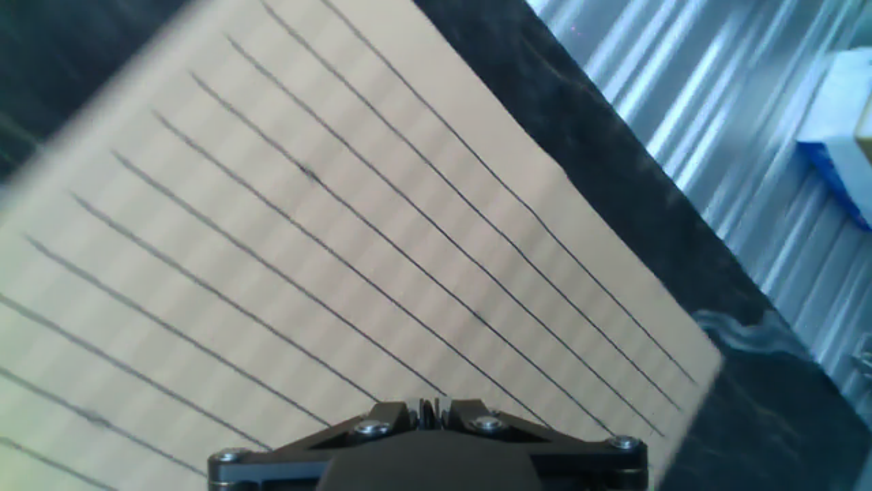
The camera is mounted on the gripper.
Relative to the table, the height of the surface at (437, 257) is 0.000 m.
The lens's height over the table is 0.293 m.
